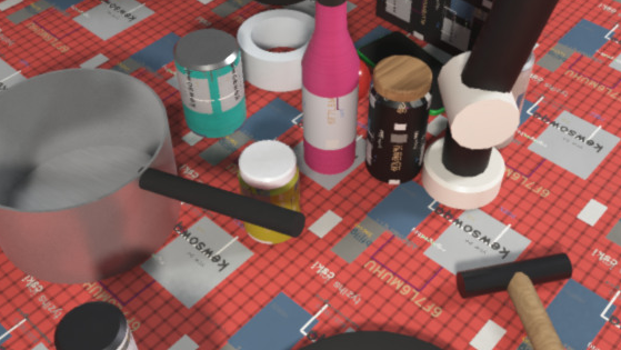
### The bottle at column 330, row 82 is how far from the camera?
0.72 meters

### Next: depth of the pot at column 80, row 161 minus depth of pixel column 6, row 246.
0.13 meters

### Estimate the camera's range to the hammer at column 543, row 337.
0.65 meters

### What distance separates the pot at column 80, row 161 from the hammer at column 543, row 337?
0.53 meters

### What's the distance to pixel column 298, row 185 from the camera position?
0.71 meters

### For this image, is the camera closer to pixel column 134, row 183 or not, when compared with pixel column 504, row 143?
yes

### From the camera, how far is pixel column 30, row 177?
0.82 meters

